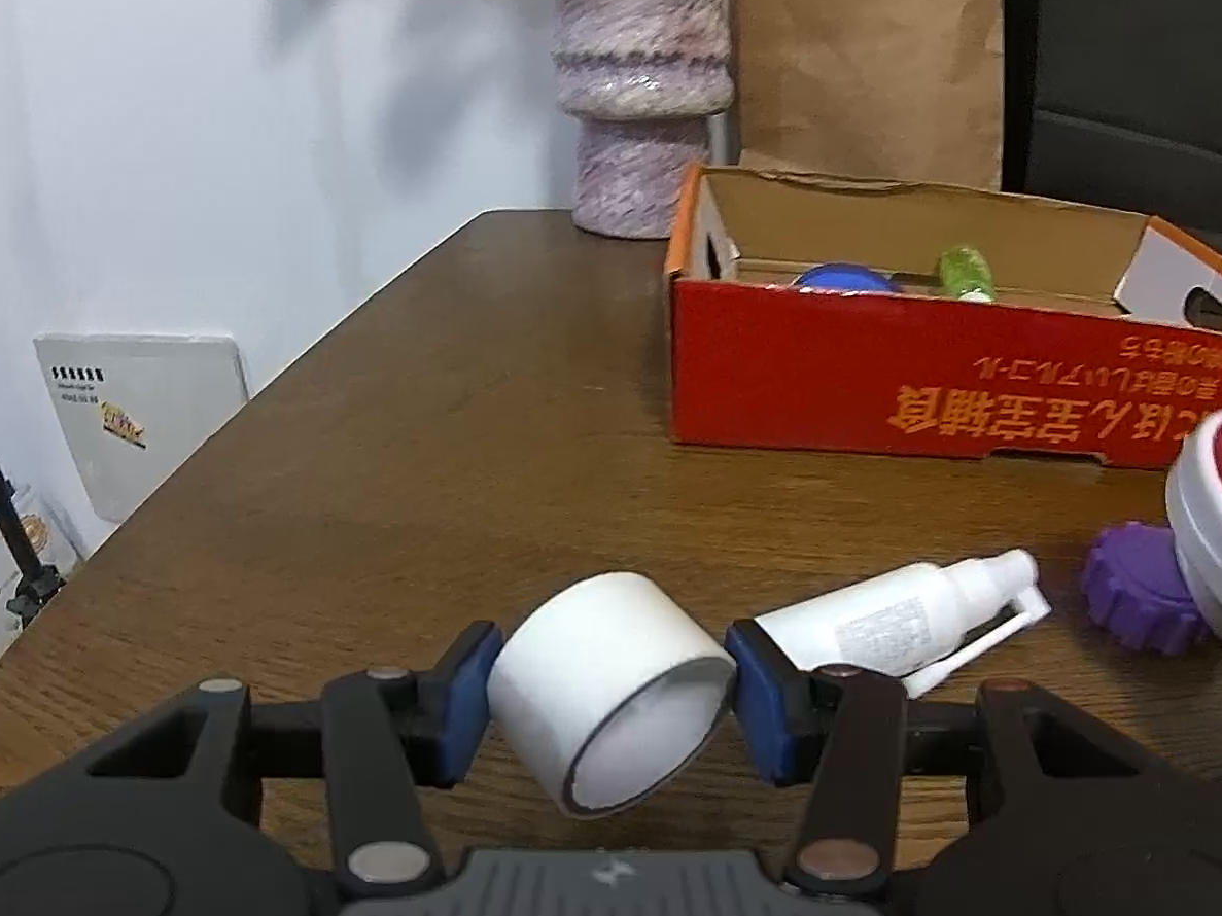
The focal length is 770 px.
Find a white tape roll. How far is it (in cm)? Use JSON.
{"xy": [606, 689], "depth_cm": 12.0}
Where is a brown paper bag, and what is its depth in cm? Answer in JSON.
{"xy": [869, 20], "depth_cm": 47.6}
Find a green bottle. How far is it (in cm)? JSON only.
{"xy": [967, 280], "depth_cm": 39.9}
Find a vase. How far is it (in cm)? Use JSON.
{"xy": [640, 38], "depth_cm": 46.1}
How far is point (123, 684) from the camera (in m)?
0.195
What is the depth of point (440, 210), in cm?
69.3
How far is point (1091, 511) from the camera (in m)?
0.262
